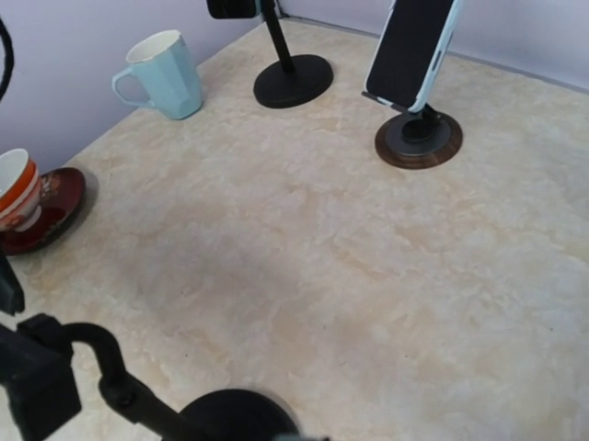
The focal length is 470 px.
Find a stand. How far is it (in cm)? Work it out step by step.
Location: (416, 141)
Opposite edges: (379, 154), (458, 125)
Size in pixels = √((458 - 379)² + (154 - 125)²) = 84 px
Actual size ≈ 9.1 cm
Depth = focal length × actual size / size in pixels = 470 × 9.1 / 84 = 50.9 cm
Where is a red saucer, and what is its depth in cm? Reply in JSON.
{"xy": [62, 184], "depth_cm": 63.0}
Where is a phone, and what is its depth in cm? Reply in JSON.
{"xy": [416, 37], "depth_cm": 41.1}
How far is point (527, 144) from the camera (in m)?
0.45
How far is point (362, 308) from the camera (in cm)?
38.0
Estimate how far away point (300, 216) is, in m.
0.47
